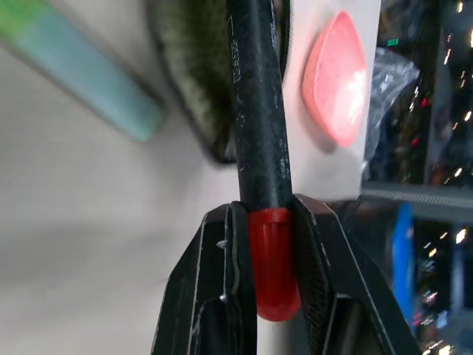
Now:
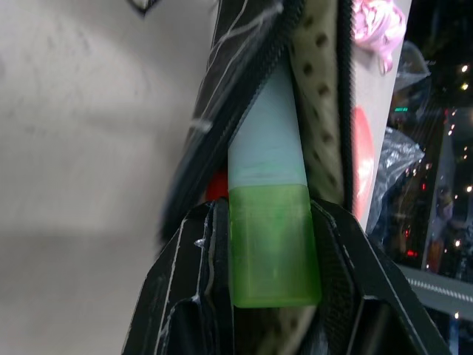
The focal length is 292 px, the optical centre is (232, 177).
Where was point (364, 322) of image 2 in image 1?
on the gripper
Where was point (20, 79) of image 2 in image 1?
out of view
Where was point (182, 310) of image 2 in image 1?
on the gripper
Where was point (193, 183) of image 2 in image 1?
moved
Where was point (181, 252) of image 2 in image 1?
on the gripper
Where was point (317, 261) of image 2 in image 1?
on the gripper
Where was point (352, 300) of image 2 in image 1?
on the gripper
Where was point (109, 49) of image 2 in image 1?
out of view
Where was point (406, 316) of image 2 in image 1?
on the gripper
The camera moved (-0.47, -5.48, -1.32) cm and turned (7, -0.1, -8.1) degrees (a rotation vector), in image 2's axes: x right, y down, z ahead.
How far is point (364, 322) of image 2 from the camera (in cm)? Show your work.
Match in image 1: it moves with the camera, so can't triangulate
Estimated depth: about 6.0 cm
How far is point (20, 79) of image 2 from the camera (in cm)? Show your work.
Match in image 1: out of view, so can't triangulate
Estimated depth: about 13.6 cm
